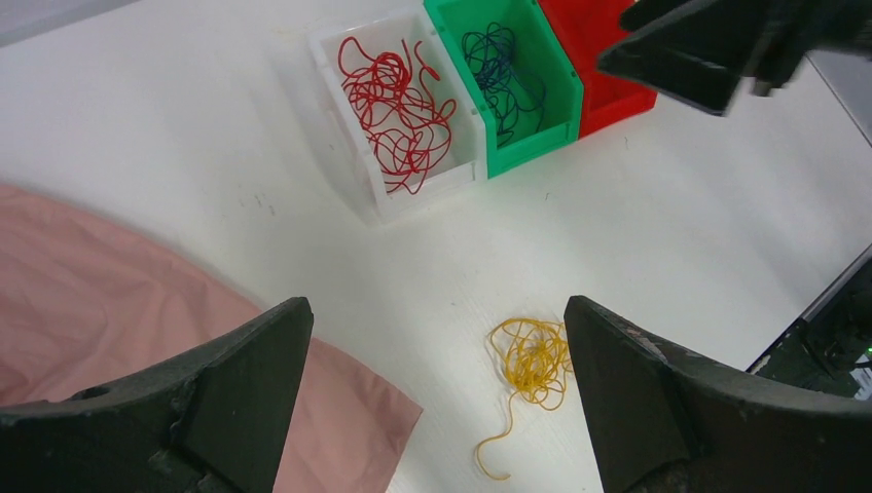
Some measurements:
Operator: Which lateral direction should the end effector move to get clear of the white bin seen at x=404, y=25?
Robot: Right
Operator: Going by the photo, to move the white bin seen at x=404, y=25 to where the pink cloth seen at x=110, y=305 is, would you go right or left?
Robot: Left
